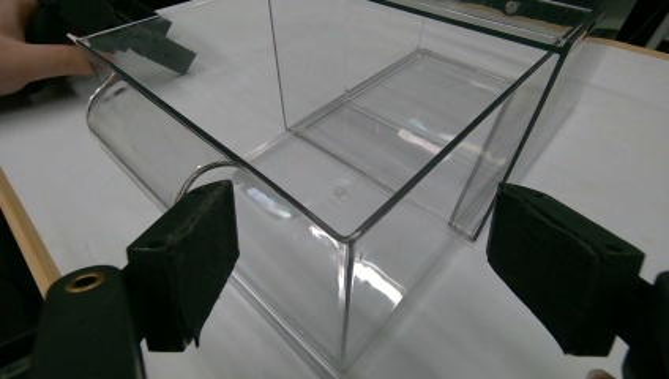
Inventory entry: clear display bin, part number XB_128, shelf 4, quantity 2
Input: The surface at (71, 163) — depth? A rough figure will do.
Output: I'd say 24 cm.
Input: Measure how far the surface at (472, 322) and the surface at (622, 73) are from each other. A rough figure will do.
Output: 32 cm
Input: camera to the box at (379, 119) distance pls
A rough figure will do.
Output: It's about 27 cm away.
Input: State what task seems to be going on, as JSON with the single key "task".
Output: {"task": "handling a clear container with grippers"}
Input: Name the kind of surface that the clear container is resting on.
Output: A white tabletop
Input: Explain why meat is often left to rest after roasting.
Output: Resting lets the juices settle back through the meat, so less runs out when it is carved.
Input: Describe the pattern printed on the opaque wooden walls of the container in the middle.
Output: The container's walls aren't opaque wood with a printed pattern; they are plain and see-through.
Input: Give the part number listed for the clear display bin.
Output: XB_128
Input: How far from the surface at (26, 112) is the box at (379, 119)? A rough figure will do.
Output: Somewhere around 29 cm.
